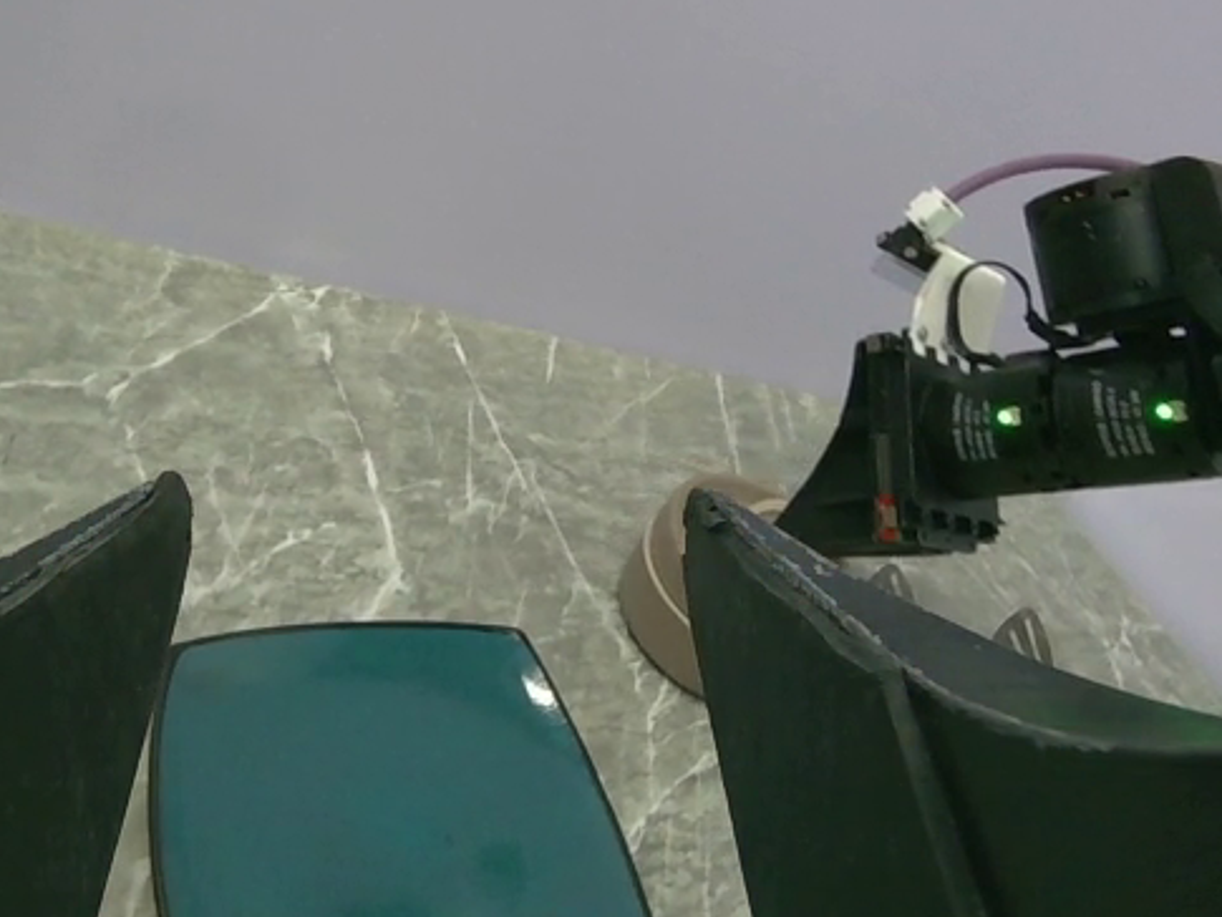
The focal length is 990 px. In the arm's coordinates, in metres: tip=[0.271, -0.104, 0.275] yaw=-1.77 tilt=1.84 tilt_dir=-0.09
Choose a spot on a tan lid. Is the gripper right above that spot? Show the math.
Tan lid: pixel (653, 595)
Where the gripper would land: below the picture
Offset right in the picture ≈ 0.190 m
Offset up in the picture ≈ 0.251 m
Picture right, in the arm's axes = (cos(yaw), sin(yaw)) = (cos(-1.77), sin(-1.77)) = (-0.198, -0.980)
Picture up, in the arm's axes = (-sin(yaw), cos(yaw)) = (0.980, -0.198)
Move = offset right × picture right + offset up × picture up = 0.190 × (-0.198, -0.980) + 0.251 × (0.980, -0.198) = (0.208, -0.236) m
New position = tip + move = (0.271, -0.104) + (0.208, -0.236) = (0.479, -0.340) m
Distance to move = √(0.208² + (-0.236)²) = 0.315 m
Lined up (within 0.02 m)? 0.315 ≥ 0.02, so no
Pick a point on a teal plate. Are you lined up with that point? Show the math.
Teal plate: pixel (384, 812)
Where the gripper would land: below the picture
Offset right in the picture ≈ 0.066 m
Offset up in the picture ≈ 0.112 m
Picture right, in the arm's axes = (cos(yaw), sin(yaw)) = (cos(-1.77), sin(-1.77)) = (-0.198, -0.980)
Picture up, in the arm's axes = (-sin(yaw), cos(yaw)) = (0.980, -0.198)
Move = offset right × picture right + offset up × picture up = 0.066 × (-0.198, -0.980) + 0.112 × (0.980, -0.198) = (0.097, -0.087) m
New position = tip + move = (0.271, -0.104) + (0.097, -0.087) = (0.368, -0.191) m
Distance to move = √(0.097² + (-0.087)²) = 0.130 m
Lined up (within 0.02 m)? 0.130 ≥ 0.02, so no
